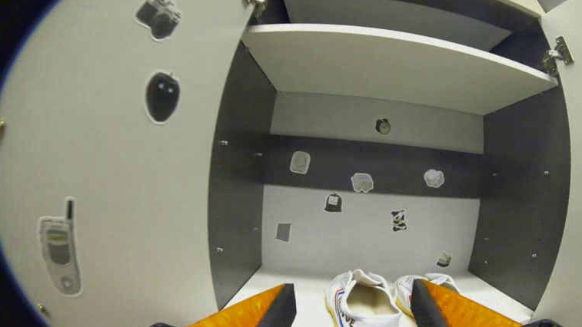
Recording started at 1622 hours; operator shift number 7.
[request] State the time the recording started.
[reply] 1622 hours
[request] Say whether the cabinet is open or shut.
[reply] The cabinet is open.
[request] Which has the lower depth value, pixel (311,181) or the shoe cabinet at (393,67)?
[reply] the shoe cabinet at (393,67)
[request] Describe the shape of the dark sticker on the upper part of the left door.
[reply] It is a rounded oval, a bit like a computer mouse.
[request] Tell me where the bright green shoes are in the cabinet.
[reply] The shoes at the bottom of the cabinet are mostly white, not bright green.
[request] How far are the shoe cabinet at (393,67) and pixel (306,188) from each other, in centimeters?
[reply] approximately 31.7 cm
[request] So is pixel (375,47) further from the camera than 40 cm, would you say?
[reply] nope
